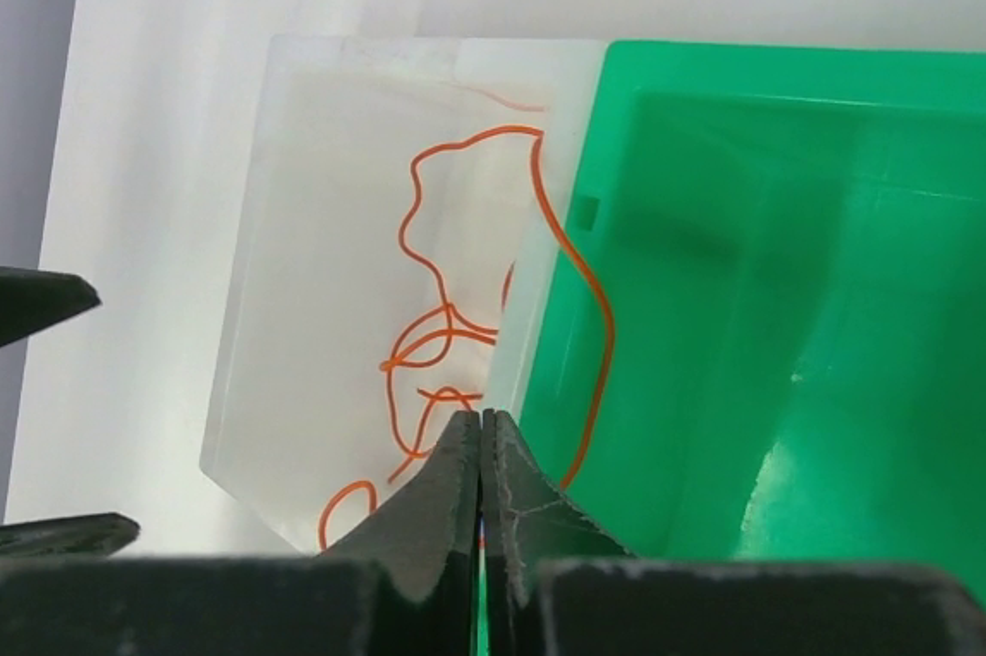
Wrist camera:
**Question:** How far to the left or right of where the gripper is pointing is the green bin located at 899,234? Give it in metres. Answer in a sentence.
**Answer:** The lateral move that lines the hand up with the green bin located at 899,234 is 0.10 m to the right.

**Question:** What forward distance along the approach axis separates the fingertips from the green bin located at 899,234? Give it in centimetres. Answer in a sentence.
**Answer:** The approach-axis offset between the TCP and the green bin located at 899,234 is 5 cm.

